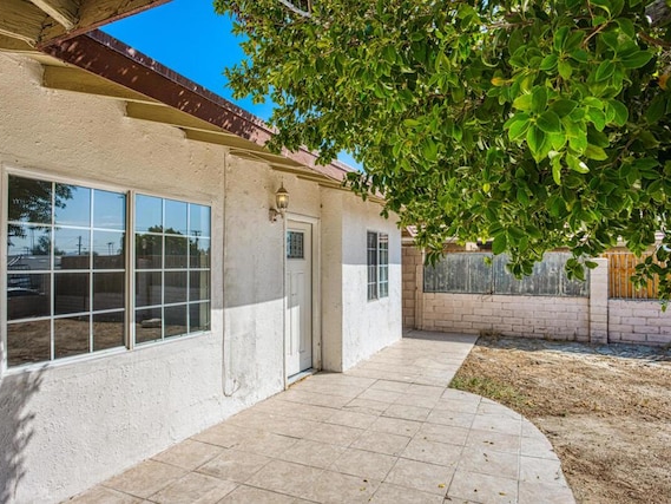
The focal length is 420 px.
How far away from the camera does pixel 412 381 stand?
6935mm

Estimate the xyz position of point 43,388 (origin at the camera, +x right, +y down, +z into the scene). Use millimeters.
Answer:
(-2239, 1047, 3187)

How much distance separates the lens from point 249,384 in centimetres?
556

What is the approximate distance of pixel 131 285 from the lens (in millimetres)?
3946

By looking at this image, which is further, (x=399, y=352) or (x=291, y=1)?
(x=399, y=352)

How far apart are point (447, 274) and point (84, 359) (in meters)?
10.0

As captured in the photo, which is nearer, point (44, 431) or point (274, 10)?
point (44, 431)

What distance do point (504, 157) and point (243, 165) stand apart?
13.9 ft

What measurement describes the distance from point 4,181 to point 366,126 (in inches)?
115

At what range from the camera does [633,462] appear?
4269 mm

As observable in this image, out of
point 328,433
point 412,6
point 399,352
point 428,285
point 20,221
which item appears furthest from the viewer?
point 428,285

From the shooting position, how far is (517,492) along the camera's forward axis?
358cm

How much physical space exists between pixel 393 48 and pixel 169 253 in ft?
11.0

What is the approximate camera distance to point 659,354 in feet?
29.8

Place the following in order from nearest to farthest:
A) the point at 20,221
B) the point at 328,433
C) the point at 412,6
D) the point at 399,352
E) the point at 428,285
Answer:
the point at 412,6 < the point at 20,221 < the point at 328,433 < the point at 399,352 < the point at 428,285

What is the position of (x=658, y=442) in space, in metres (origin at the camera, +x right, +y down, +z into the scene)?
(3.66, 2.15, 4.79)

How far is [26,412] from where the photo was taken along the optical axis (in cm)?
308

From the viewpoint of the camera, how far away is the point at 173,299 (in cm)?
448

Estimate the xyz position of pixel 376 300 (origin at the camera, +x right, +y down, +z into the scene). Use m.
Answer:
(0.92, 1.08, 9.42)

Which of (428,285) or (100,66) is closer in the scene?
(100,66)

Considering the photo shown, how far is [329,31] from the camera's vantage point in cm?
285

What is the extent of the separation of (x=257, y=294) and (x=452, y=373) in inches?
152

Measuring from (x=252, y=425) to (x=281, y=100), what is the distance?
3725 mm
